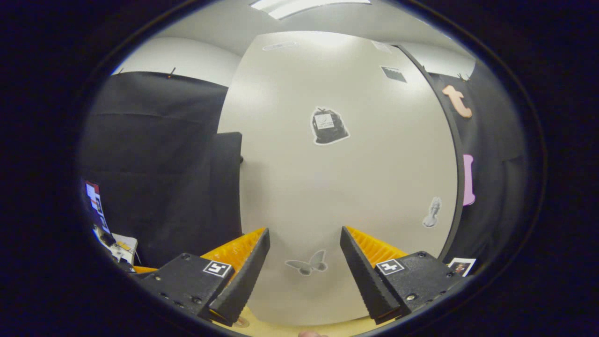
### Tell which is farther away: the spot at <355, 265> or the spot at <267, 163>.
spot at <267, 163>

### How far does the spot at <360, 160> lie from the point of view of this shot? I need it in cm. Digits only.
16.0

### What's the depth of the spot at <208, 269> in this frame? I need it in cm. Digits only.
5.5

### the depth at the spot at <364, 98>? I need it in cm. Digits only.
16.9

